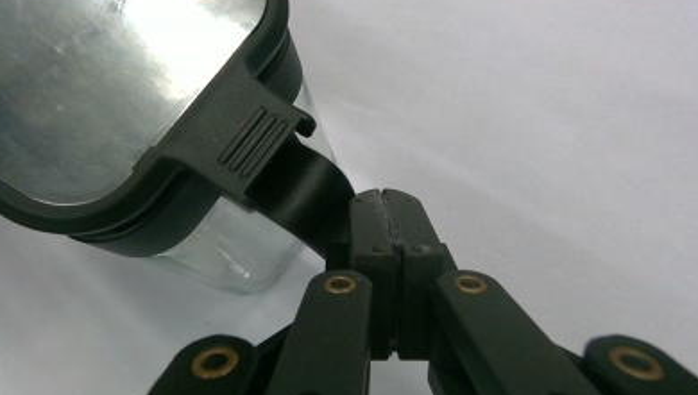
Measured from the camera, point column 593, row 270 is 137 millimetres away.
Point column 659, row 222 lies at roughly 140 millimetres from the camera.
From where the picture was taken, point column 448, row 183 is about 161 millimetres away.
